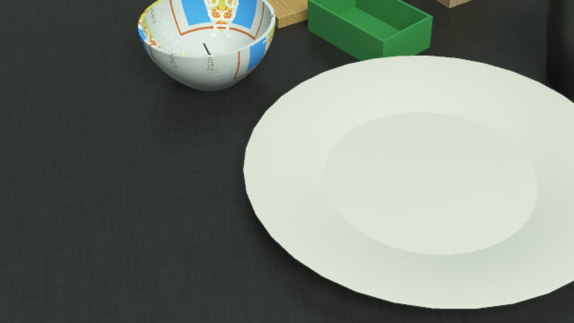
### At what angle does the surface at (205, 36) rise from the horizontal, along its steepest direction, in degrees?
51°

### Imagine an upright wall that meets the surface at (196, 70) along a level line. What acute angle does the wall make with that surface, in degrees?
17°

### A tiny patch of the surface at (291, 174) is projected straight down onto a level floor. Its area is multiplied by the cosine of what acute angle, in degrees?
15°

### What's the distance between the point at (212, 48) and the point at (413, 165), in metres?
0.187 metres

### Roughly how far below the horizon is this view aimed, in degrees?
41°

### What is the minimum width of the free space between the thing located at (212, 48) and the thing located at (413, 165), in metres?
0.032 metres

